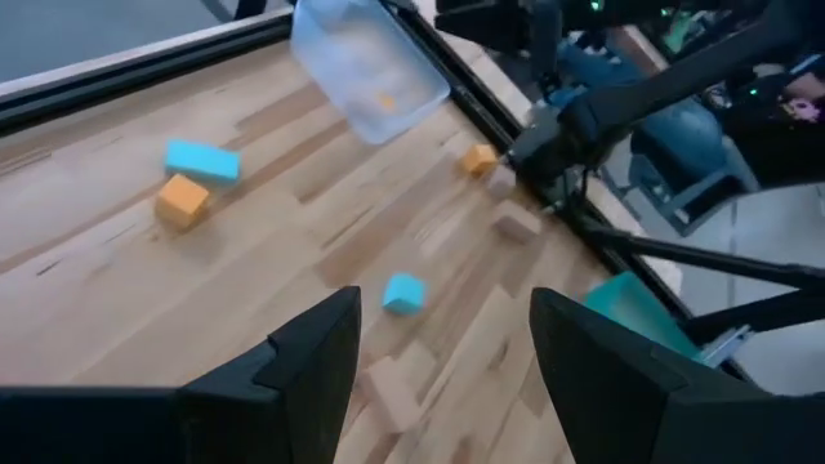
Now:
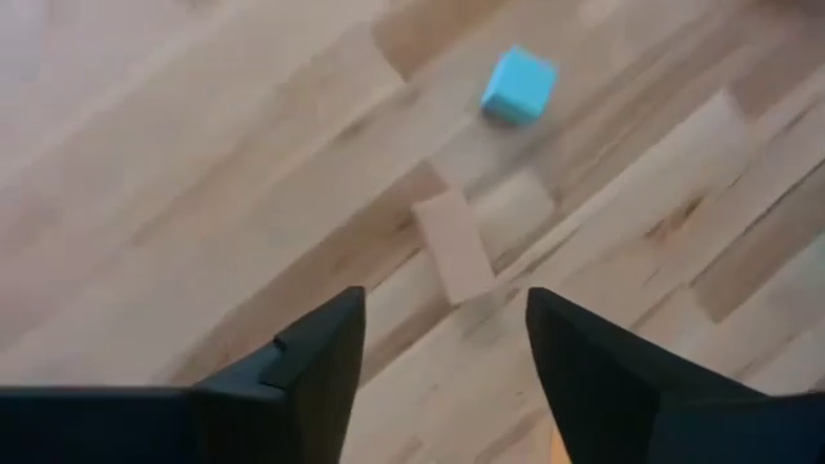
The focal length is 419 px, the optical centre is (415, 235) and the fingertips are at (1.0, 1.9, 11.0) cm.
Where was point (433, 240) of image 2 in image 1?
[380, 388]
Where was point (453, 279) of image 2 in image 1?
[397, 412]
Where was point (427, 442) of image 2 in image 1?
out of view
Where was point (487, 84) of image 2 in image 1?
[385, 294]
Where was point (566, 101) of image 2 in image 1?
[427, 298]
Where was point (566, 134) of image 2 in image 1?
[431, 316]
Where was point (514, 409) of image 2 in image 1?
out of view
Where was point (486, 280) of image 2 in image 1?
[417, 409]
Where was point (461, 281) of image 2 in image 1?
[402, 413]
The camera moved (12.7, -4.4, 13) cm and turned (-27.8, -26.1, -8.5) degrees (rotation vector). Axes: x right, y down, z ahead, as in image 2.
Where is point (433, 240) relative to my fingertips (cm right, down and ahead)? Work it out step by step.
Match in image 1: (380, 388)
Lens distortion: small
With the camera's turn undone = (380, 388) rotated by (27.8, 26.1, 8.5) degrees = (571, 186)
Shift in x = 571 - 433 = 138 px
Pixels from centre = 571 - 415 = 156 px
Depth = (focal length * move right - pixels from centre * move ahead) / shift = (419 * 12.7 - 156 * 13) / 138 = (5321.3 - 2028) / 138 = 3293.3 / 138 = 23.9 cm
Right of the camera = (x - centre x) * depth / focal length = (433 - 415) * 23.9 / 419 = 1.0 cm
Down from the camera = (y - centre y) * depth / focal length = (240 - 235) * 23.9 / 419 = 0.3 cm
Offset = (right, down, depth) - fingertips = (1.0, 0.3, 23.9) - (1.0, 1.9, 11.0) = (0.0, -1.6, 12.9) cm
Would the fingertips close on that exact spot? no
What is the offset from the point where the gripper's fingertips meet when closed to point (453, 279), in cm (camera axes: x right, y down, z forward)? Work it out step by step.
Match in image 1: (397, 412)
Lens distortion: small
With the camera's turn undone = (397, 412) rotated by (27.8, 26.1, 8.5) degrees = (583, 212)
Shift in x = 583 - 453 = 130 px
Pixels from centre = 583 - 415 = 168 px
Depth = (focal length * move right - pixels from centre * move ahead) / shift = (419 * 12.7 - 168 * 13) / 130 = (5321.3 - 2184) / 130 = 3137.3 / 130 = 24.1 cm
Right of the camera = (x - centre x) * depth / focal length = (453 - 415) * 24.1 / 419 = 2.2 cm
Down from the camera = (y - centre y) * depth / focal length = (279 - 235) * 24.1 / 419 = 2.5 cm
Offset = (right, down, depth) - fingertips = (2.2, 2.5, 24.1) - (1.0, 1.9, 11.0) = (1.2, 0.6, 13.1) cm
Would the fingertips close on that exact spot? no
